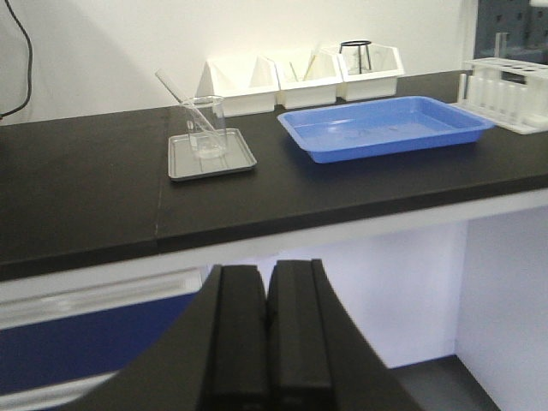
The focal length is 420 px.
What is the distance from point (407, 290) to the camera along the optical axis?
44.08 inches

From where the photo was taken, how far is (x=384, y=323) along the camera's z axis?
114.9cm

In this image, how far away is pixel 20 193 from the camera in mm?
679

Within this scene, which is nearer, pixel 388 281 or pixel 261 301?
pixel 261 301

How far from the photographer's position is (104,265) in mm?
513

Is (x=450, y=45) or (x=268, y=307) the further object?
(x=450, y=45)

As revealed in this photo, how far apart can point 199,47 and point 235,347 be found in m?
1.156

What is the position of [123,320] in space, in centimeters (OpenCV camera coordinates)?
(-18.9, 18.1, 56.9)

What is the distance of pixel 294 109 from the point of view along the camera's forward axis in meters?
1.040

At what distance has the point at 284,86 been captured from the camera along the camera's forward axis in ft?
3.293

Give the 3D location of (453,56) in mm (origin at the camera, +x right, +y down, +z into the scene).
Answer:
(581, -399, 1296)

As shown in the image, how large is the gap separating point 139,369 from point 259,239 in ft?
1.524

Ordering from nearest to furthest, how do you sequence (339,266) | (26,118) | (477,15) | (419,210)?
1. (419,210)
2. (339,266)
3. (26,118)
4. (477,15)

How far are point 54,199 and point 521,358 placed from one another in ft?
3.353

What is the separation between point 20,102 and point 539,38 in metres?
1.514

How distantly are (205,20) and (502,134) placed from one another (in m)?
0.780

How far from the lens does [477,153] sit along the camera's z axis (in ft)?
2.185

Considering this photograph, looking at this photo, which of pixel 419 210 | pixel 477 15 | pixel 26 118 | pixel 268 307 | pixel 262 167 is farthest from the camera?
pixel 477 15

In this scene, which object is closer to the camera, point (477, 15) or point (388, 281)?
point (388, 281)

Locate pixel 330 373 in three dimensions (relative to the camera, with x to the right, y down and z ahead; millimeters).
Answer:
(12, 34, 76)

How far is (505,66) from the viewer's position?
2.659 feet

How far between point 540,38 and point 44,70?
1442 mm

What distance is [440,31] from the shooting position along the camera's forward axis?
1.258 m
